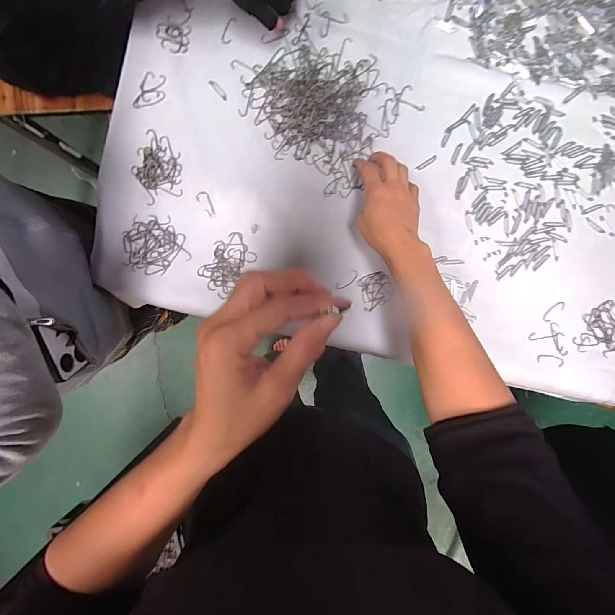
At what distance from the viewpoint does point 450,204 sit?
17.70 inches

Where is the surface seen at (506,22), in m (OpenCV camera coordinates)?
(0.272, -0.389, 0.432)

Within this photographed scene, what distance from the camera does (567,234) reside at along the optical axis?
45.0 cm

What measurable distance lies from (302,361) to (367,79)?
43.6cm

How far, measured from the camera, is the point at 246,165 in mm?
443

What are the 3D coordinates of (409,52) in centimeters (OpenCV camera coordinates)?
(14.0, -34.9, 43.3)

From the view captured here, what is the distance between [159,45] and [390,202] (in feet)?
1.264

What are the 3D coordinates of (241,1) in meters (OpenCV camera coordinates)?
(-0.075, -0.352, 0.364)

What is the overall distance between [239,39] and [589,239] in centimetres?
56.4

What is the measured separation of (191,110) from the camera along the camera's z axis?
440mm

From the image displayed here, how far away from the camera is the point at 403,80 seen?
1.432ft

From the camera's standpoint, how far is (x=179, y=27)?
1.417 feet

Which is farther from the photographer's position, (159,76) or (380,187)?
(159,76)

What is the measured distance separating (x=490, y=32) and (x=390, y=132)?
18.7cm

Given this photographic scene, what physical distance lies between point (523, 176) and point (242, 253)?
41.1 cm

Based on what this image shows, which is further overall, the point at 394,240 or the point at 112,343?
the point at 112,343

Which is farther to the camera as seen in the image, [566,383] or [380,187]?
[566,383]

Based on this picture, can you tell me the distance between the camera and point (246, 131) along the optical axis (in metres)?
0.440

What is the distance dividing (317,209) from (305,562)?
41.4 cm

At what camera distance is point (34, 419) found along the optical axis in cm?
23.8

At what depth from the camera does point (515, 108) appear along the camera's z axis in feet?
1.450
